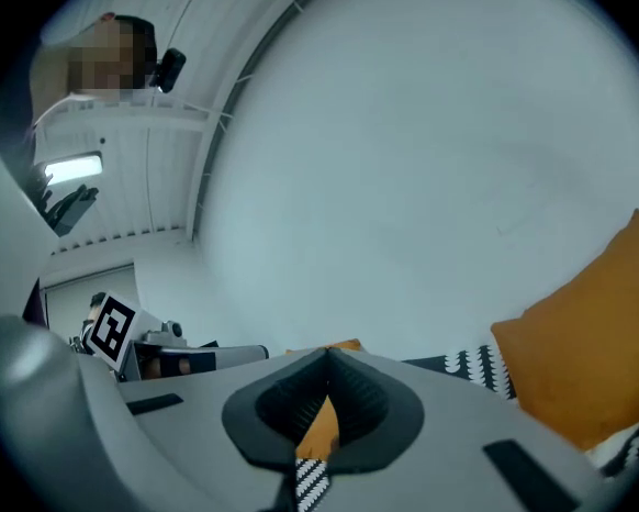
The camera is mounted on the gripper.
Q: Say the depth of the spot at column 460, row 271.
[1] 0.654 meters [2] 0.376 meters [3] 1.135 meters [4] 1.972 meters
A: [2]
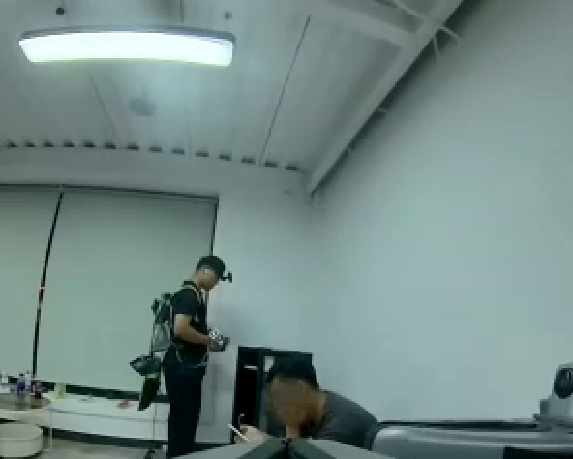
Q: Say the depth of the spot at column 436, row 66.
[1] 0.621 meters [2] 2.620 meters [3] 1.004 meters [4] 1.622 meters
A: [4]
